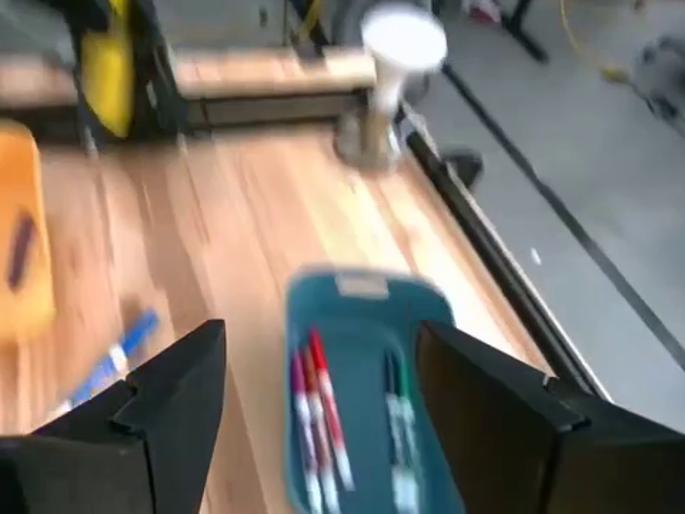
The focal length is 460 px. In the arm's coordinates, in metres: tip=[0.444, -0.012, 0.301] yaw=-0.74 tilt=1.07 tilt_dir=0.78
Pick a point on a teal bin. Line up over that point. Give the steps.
Teal bin: pixel (364, 306)
Where the gripper would land: below the picture
Offset right in the picture: about 0.092 m
Offset up in the picture: about 0.195 m
Picture right, in the arm's axes = (cos(yaw), sin(yaw)) = (cos(-0.74), sin(-0.74)) = (0.738, -0.674)
Picture up, in the arm's axes = (-sin(yaw), cos(yaw)) = (0.674, 0.738)
Move = offset right * picture right + offset up * picture up = 0.092 * (0.738, -0.674) + 0.195 * (0.674, 0.738) = (0.199, 0.082) m
Target = tip + move = (0.444, -0.012) + (0.199, 0.082) = (0.643, 0.070) m
Distance to move = sqrt(0.199^2 + 0.082^2) = 0.215 m
Lined up already (within 0.02 m)? 0.215 >= 0.02, so no
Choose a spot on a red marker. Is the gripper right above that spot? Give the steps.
Red marker: pixel (326, 390)
Where the gripper would land: below the picture
Offset right in the picture: about 0.054 m
Offset up in the picture: about 0.120 m
Picture right, in the arm's axes = (cos(yaw), sin(yaw)) = (cos(-0.74), sin(-0.74)) = (0.738, -0.674)
Picture up, in the arm's axes = (-sin(yaw), cos(yaw)) = (0.674, 0.738)
Move = offset right * picture right + offset up * picture up = 0.054 * (0.738, -0.674) + 0.120 * (0.674, 0.738) = (0.121, 0.052) m
Target = tip + move = (0.444, -0.012) + (0.121, 0.052) = (0.565, 0.040) m
Distance to move = sqrt(0.121^2 + 0.052^2) = 0.132 m
Lined up (within 0.02 m)? 0.132 >= 0.02, so no
